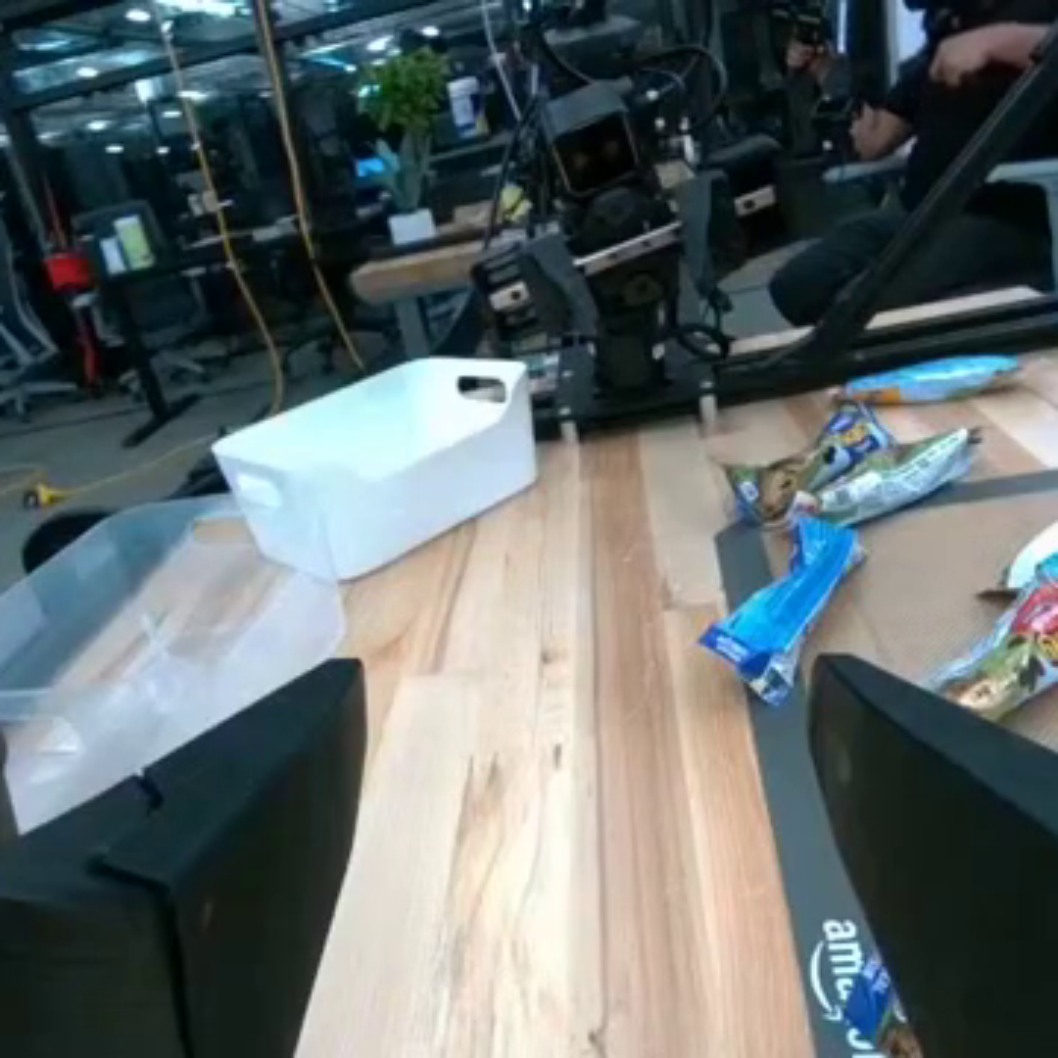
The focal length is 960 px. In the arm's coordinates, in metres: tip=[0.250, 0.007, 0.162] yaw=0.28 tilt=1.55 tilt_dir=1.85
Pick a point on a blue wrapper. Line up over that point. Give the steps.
Blue wrapper: at (756, 636)
Spot straight below the gripper: below the picture
Gap right in the picture ~ 0.067 m
Gap up in the picture ~ 0.264 m
Picture right, in the arm's axes = (cos(yaw), sin(yaw)) = (cos(0.28), sin(0.28)) = (0.961, 0.276)
Picture up, in the arm's axes = (-sin(yaw), cos(yaw)) = (-0.276, 0.961)
Move = gap right * picture right + gap up * picture up = 0.067 * (0.961, 0.276) + 0.264 * (-0.276, 0.961) = (-0.008, 0.272) m
Target = tip + move = (0.250, 0.007) + (-0.008, 0.272) = (0.242, 0.279) m
Length of the move = sqrt((-0.008)**2 + 0.272**2) = 0.272 m
Lined up before the move (within 0.02 m)? 0.272 >= 0.02, so no
